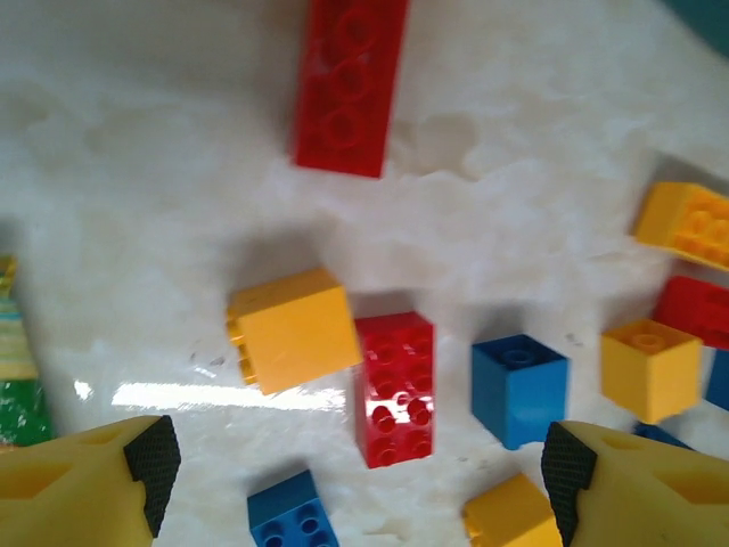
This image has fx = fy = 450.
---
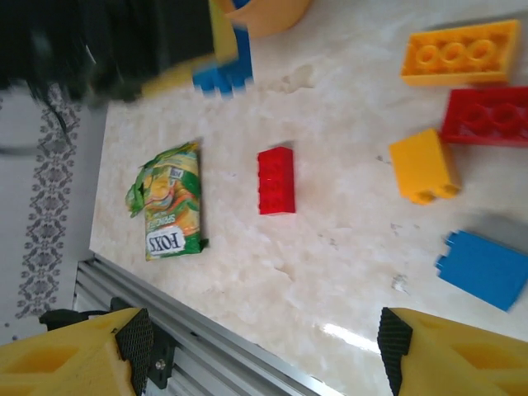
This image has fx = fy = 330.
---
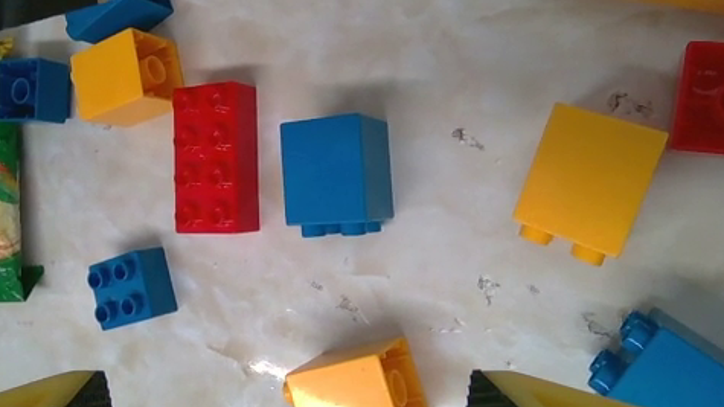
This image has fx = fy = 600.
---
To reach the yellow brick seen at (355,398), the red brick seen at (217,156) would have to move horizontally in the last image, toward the right.
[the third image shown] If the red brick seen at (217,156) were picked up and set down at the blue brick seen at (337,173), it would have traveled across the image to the right.
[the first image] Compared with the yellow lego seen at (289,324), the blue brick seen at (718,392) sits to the right in the photo.
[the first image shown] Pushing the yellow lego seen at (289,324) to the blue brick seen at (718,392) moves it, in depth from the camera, farther
